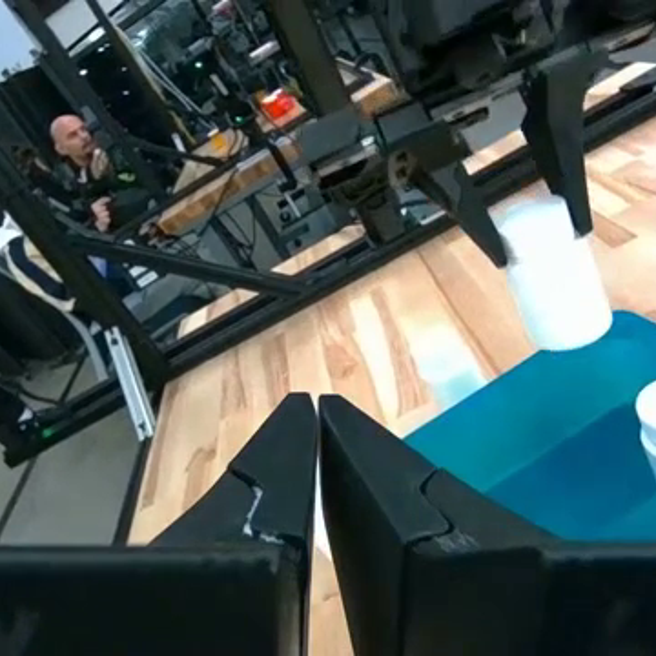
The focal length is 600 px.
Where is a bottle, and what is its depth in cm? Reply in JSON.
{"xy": [554, 279], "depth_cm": 28.3}
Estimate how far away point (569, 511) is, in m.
0.35
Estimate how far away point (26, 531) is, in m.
2.47
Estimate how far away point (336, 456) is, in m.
0.09
